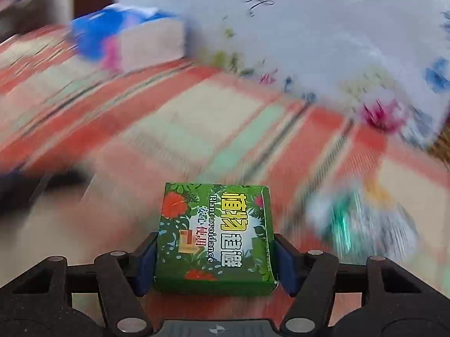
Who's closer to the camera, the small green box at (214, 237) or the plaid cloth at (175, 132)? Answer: the small green box
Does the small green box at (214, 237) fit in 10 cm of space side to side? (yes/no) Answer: yes
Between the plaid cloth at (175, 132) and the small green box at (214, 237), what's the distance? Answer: 13.0 cm
